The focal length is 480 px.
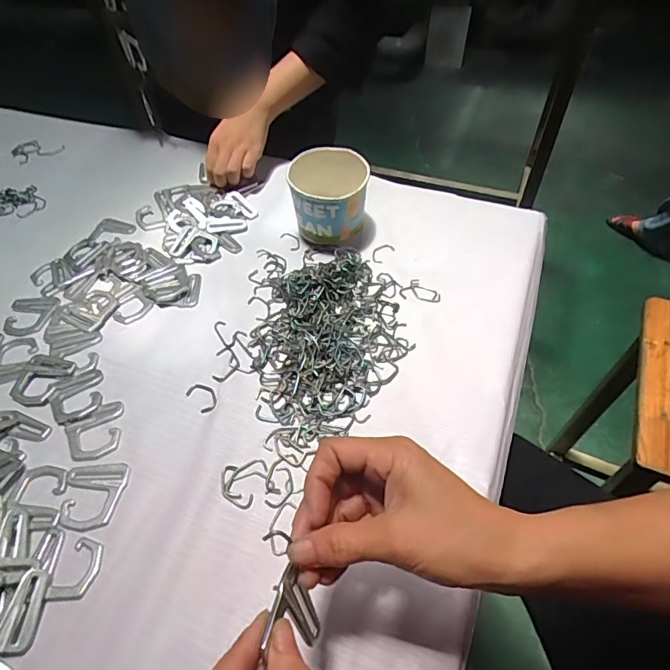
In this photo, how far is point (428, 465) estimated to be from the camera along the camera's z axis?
24.2 cm

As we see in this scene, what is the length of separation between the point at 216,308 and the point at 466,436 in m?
0.278

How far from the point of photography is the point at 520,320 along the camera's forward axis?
0.507m

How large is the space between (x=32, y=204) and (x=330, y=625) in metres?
0.630

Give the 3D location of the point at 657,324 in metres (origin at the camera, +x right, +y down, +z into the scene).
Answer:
(0.485, -0.015, 0.719)

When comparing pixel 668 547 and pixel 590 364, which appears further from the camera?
pixel 590 364

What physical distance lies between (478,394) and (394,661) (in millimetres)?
218

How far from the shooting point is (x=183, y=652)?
1.012ft

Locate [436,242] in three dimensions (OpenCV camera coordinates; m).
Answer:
(0.120, -0.109, 0.564)

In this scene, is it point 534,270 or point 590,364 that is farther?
point 590,364

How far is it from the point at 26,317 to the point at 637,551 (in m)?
0.556

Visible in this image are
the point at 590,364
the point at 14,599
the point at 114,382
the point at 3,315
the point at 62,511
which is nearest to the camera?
the point at 14,599

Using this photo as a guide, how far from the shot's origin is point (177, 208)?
606 millimetres

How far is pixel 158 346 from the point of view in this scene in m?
0.470

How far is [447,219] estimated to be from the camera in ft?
1.919

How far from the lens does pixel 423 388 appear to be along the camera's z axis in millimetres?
435

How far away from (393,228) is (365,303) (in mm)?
125

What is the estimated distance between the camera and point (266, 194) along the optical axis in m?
0.623

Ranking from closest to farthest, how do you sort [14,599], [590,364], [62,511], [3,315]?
[14,599]
[62,511]
[3,315]
[590,364]

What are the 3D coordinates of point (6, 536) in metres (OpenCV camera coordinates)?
(-0.239, 0.146, 0.348)

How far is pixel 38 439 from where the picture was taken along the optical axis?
407 mm

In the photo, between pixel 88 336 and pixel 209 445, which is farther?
pixel 88 336

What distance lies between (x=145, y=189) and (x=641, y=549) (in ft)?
2.147
